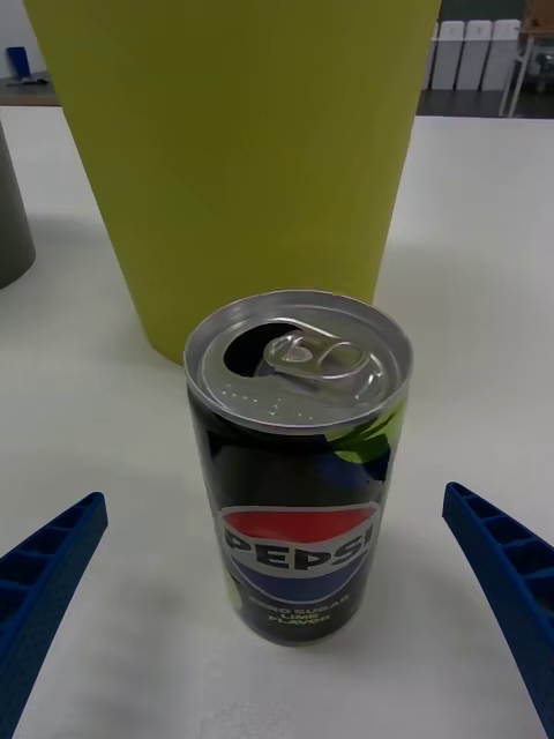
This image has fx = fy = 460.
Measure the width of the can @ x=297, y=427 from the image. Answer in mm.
roughly 47 mm
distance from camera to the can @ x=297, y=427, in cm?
The can @ x=297, y=427 sits about 8.7 cm away.
